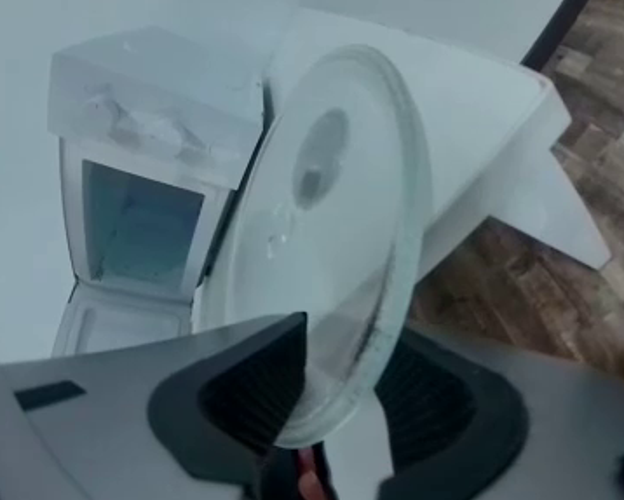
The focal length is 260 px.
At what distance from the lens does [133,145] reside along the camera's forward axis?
0.249 metres

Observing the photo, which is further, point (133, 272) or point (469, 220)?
point (133, 272)

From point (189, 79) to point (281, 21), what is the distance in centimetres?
34.4

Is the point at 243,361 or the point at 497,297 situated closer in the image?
the point at 243,361

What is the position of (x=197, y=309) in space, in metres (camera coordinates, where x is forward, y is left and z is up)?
(0.525, 0.227, -0.123)

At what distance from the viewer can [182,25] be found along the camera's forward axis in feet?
1.337

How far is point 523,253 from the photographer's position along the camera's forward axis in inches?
25.04

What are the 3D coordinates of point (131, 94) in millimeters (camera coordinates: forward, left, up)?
(209, 186, 142)

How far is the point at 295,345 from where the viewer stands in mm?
104

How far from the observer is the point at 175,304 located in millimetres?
525

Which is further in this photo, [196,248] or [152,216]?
[152,216]

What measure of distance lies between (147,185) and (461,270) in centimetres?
96.7

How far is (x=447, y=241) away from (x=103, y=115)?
320mm

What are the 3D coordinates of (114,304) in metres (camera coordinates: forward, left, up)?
(0.461, 0.375, -0.117)

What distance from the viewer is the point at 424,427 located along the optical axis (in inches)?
3.02

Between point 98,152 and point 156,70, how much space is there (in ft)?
0.431

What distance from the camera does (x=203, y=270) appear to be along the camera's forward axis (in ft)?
1.593

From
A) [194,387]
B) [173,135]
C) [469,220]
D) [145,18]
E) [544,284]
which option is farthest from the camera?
[544,284]

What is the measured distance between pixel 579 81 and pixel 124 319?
1.307 metres

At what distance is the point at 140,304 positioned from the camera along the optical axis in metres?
0.488

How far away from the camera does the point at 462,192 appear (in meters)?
0.080

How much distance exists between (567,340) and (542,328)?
7.4cm

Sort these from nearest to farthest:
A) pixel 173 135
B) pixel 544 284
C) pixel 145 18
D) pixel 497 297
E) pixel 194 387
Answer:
pixel 194 387 → pixel 173 135 → pixel 145 18 → pixel 544 284 → pixel 497 297
